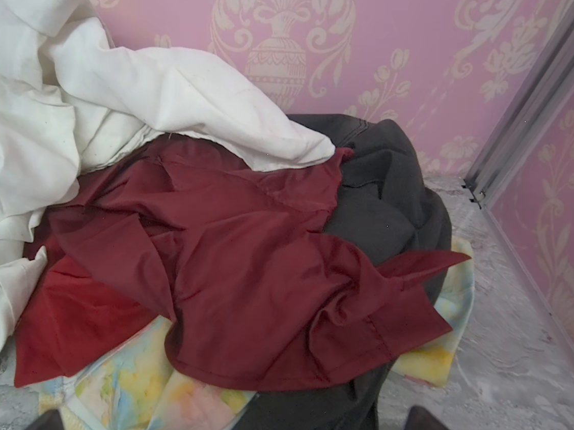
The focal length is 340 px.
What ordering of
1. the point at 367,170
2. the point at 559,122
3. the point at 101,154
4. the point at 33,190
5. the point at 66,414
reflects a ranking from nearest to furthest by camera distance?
the point at 66,414, the point at 33,190, the point at 101,154, the point at 367,170, the point at 559,122

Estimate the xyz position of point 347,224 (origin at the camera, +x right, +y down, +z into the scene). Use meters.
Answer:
(0.056, 0.010, 0.352)

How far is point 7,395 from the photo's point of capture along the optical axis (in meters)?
0.239

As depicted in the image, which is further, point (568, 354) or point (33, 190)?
point (568, 354)

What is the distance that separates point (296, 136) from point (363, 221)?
0.104 meters

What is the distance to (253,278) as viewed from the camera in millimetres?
280

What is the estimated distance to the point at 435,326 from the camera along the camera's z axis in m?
0.287

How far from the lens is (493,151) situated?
54.3 cm

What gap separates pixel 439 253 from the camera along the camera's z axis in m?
0.282

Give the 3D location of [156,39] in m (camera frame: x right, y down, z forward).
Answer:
(-0.166, -0.207, 0.420)

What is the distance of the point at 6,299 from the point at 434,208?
41.4 cm

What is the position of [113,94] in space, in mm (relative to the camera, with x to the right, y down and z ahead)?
(-172, -112, 321)

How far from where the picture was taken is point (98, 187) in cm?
31.5

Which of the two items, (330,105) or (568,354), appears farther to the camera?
(330,105)

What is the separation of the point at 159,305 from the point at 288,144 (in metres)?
0.191

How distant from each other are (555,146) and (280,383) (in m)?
0.444

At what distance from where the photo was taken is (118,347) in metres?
0.255

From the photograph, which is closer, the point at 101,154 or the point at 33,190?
the point at 33,190

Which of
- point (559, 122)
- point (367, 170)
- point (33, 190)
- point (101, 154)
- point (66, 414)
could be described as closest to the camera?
point (66, 414)

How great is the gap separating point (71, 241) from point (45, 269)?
0.039 metres

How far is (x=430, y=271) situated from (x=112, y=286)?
0.236 meters

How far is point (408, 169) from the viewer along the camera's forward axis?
0.412 metres

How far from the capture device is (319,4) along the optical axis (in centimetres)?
41.5
